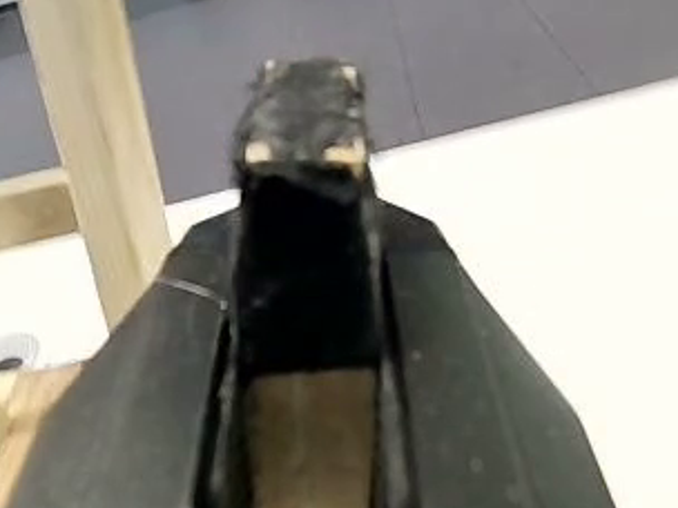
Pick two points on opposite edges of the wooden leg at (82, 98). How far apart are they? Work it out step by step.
True span: about 2.9 cm
Edges: (46, 107), (140, 85)
Span in pixels = sqrt((140 - 46)^2 + (107 - 85)^2) = 97 px
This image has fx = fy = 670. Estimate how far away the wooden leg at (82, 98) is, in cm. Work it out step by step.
Distance from the camera = focal length * true span / span in pixels = 670 * 2.9 / 97 = 20.0 cm
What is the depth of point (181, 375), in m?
0.065
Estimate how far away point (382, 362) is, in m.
0.069
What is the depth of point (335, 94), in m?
0.077
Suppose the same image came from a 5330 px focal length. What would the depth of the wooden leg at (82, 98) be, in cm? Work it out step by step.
Distance from the camera = focal length * true span / span in pixels = 5330 * 2.9 / 97 = 159.4 cm
